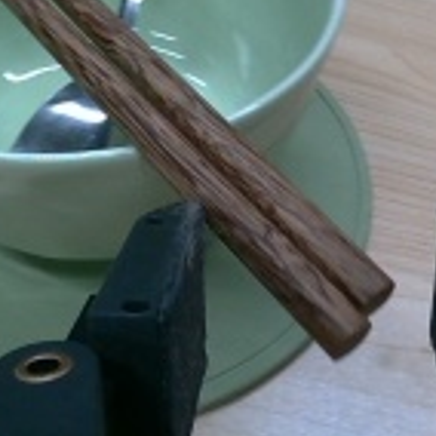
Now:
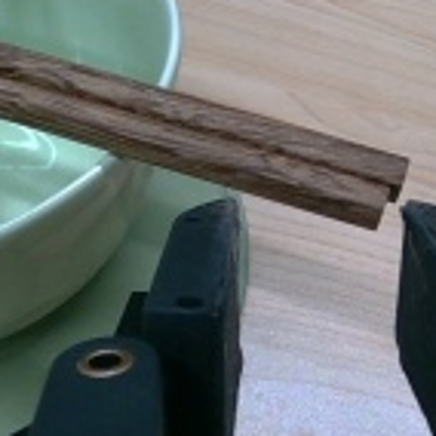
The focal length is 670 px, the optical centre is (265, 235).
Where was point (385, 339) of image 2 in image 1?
out of view
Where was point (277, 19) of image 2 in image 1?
out of view
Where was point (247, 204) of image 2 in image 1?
[363, 148]
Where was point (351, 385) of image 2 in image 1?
out of view
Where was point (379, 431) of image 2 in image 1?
out of view
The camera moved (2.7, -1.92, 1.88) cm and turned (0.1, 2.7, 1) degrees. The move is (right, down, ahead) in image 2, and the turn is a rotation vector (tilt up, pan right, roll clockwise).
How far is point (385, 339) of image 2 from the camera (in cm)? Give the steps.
Same point in image 1: out of view, so can't triangulate
Depth ~ 17.7 cm
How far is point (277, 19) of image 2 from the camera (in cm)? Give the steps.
Same point in image 1: out of view, so can't triangulate
Depth ~ 25.7 cm
